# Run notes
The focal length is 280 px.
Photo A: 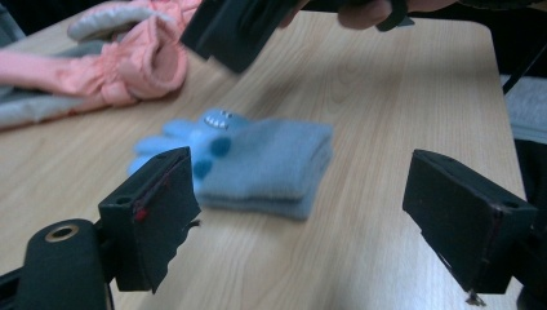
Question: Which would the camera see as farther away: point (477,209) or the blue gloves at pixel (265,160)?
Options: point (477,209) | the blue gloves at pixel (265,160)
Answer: the blue gloves at pixel (265,160)

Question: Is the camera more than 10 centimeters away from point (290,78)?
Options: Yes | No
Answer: Yes

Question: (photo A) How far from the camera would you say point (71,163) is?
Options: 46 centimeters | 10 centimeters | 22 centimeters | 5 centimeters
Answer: 22 centimeters

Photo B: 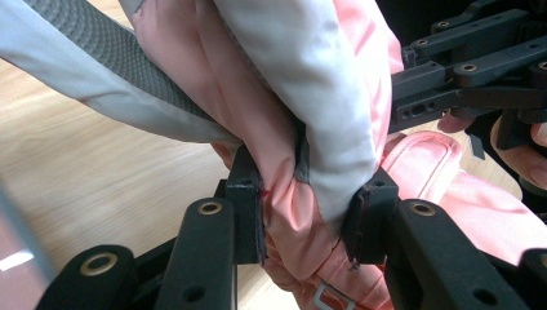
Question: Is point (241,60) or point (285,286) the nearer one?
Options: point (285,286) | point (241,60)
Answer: point (241,60)

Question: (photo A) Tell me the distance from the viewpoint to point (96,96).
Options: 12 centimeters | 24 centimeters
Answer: 24 centimeters

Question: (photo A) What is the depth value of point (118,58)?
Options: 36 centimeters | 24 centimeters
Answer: 24 centimeters

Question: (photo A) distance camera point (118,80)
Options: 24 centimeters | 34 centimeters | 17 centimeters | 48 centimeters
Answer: 24 centimeters

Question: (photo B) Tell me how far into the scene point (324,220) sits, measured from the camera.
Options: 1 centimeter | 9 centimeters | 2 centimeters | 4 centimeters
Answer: 9 centimeters

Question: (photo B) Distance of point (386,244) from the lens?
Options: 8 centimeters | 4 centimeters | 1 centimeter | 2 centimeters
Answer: 8 centimeters

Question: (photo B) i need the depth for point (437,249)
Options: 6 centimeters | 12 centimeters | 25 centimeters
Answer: 6 centimeters

